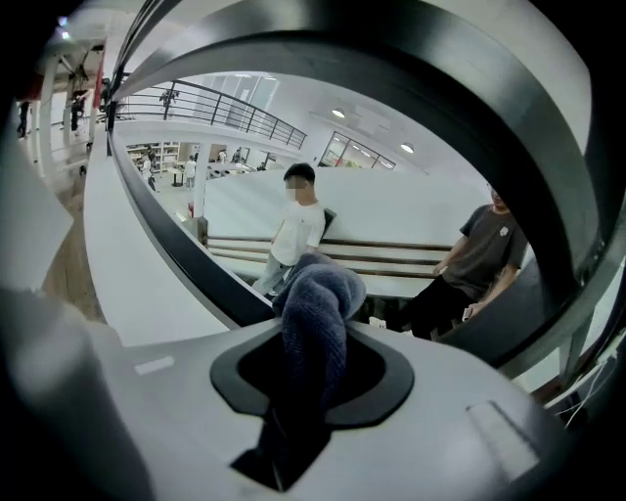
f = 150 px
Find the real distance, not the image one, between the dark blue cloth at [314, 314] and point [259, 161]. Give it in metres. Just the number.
10.30
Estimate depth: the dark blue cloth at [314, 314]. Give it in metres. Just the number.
0.08
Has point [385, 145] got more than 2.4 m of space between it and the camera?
Yes.
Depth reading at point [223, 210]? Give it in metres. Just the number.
2.16
